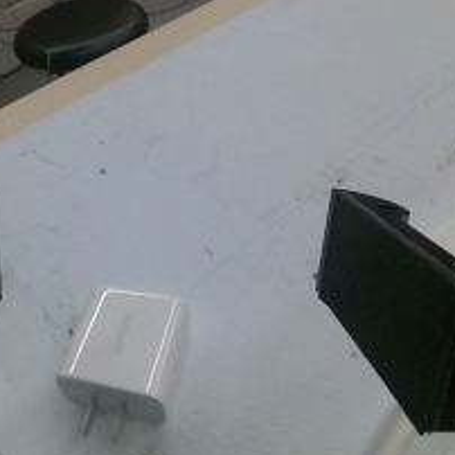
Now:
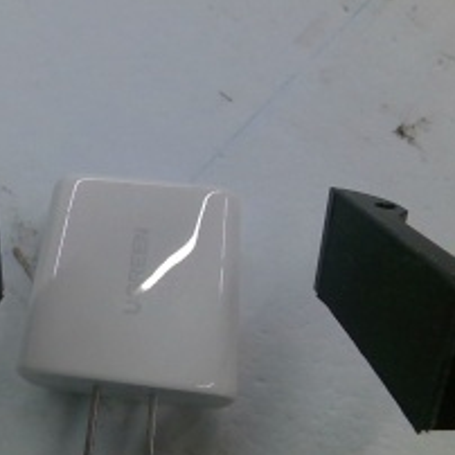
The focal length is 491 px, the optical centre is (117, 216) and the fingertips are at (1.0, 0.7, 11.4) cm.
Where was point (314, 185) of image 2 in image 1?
[252, 305]
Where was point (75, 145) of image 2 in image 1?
[114, 274]
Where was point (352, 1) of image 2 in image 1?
[302, 194]
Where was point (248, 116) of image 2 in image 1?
[220, 262]
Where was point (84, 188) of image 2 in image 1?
[109, 296]
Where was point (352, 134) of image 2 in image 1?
[284, 276]
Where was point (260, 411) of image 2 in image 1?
[192, 430]
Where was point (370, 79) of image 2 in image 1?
[303, 243]
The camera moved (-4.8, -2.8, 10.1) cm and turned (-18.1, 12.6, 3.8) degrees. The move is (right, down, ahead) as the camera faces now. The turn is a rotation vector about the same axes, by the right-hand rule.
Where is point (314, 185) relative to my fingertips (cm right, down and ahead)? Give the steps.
In image 1: (252, 305)
Lens distortion: small
Corrected for the turn = (252, 305) rotated by (18.1, -12.6, -3.8) degrees = (140, 142)
Disparity in x = 140 - 314 = -174 px
Pixels from centre = 140 - 117 = 23 px
Depth = (focal length · move right - pixels from centre · move ahead) / disparity = (491 · (-4.8) - 23 · 10.1) / (-174) = (-2356.8 - 232.3) / (-174) = -2589.1 / (-174) = 14.9 cm
Right of the camera = (x - centre x) · depth / focal length = (314 - 117) · 14.9 / 491 = 6.0 cm
Down from the camera = (y - centre y) · depth / focal length = (185 - 216) · 14.9 / 491 = -0.9 cm
From the fingertips = (right, down, depth) - fingertips = (6.0, -0.9, 14.9) - (1.0, 0.7, 11.4) = (5.0, -1.6, 3.5) cm
Would the fingertips close on that exact spot? no
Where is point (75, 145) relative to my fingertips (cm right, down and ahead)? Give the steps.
In image 1: (114, 274)
Lens distortion: small
Corrected for the turn = (114, 274) rotated by (18.1, -12.6, -3.8) degrees = (1, 120)
Disparity in x = 1 - 75 = -74 px
Pixels from centre = 1 - 117 = -116 px
Depth = (focal length · move right - pixels from centre · move ahead) / disparity = (491 · (-4.8) - (-116) · 10.1) / (-74) = (-2356.8 - (-1171.6)) / (-74) = -1185.2 / (-74) = 16.0 cm
Right of the camera = (x - centre x) · depth / focal length = (75 - 117) · 16.0 / 491 = -1.4 cm
Down from the camera = (y - centre y) · depth / focal length = (145 - 216) · 16.0 / 491 = -2.3 cm
From the fingertips = (right, down, depth) - fingertips = (-1.4, -2.3, 16.0) - (1.0, 0.7, 11.4) = (-2.4, -3.0, 4.6) cm
Would the fingertips close on that exact spot? no
